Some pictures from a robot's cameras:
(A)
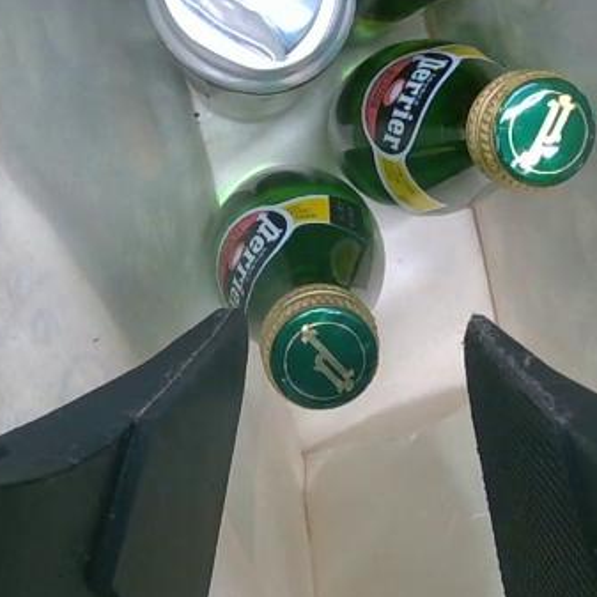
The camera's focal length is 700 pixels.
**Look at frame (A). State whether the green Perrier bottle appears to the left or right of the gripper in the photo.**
right

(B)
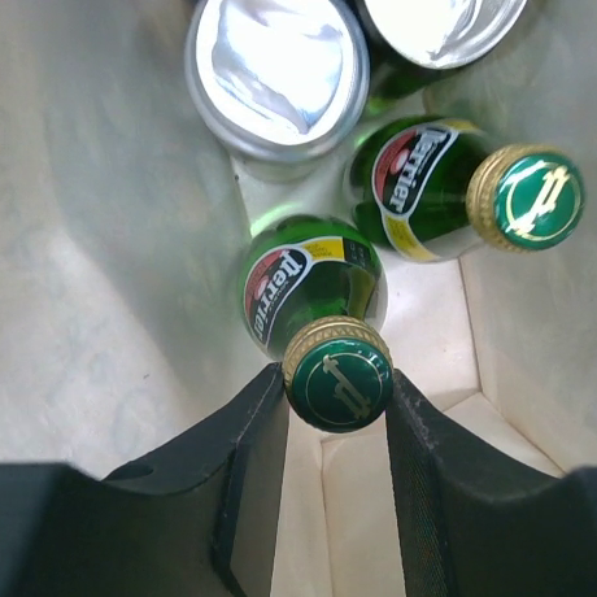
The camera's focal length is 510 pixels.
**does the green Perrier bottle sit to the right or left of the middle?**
right

